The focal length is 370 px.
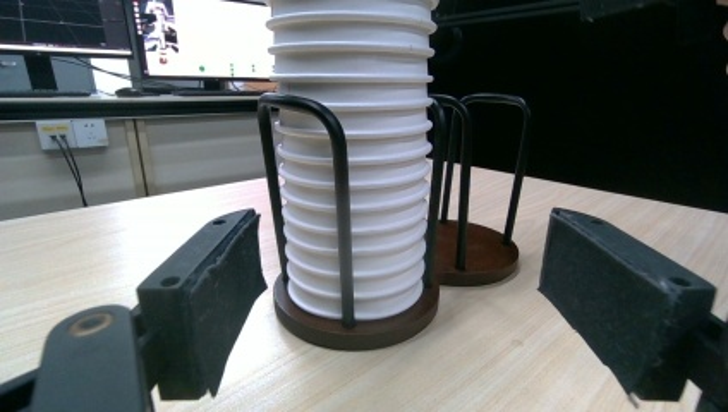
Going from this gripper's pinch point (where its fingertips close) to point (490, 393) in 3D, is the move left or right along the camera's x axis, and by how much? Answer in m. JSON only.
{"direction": "right", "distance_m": 0.049}

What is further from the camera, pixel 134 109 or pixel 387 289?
pixel 134 109

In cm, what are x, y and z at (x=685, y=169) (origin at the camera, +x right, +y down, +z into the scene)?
(69.8, -8.1, 80.2)

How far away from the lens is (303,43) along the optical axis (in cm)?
16.5

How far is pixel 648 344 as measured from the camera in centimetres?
6.6

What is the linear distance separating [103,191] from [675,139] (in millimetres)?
1662

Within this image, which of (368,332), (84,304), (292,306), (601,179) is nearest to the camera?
(368,332)

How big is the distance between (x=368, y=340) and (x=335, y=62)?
14.1 centimetres

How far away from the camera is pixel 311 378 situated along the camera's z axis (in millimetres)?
182

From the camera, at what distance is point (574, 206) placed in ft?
1.44

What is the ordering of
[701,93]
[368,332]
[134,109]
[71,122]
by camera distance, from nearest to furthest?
[368,332] → [701,93] → [134,109] → [71,122]

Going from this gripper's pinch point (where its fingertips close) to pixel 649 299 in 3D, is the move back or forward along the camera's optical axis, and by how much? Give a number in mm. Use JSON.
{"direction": "back", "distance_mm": 48}

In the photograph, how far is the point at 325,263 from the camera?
0.656 feet

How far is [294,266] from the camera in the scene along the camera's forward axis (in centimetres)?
21.7

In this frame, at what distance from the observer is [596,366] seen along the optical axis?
7.49 inches

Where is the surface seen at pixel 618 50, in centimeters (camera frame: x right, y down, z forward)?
(59.7, -36.6, 86.7)

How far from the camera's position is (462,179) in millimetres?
248

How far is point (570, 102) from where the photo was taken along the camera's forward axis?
3.203ft

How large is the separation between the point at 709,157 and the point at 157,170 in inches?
63.51

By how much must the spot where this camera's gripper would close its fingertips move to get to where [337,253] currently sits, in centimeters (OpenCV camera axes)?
(-2.3, 1.7, 8.0)

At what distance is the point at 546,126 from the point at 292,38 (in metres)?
1.04

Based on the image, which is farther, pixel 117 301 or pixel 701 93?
pixel 701 93

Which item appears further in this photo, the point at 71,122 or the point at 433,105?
the point at 71,122

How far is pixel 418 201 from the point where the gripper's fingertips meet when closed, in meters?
0.09

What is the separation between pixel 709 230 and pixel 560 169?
0.71 m

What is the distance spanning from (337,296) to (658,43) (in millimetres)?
976

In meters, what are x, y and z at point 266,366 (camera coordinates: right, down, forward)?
(-0.049, 0.081, 0.189)
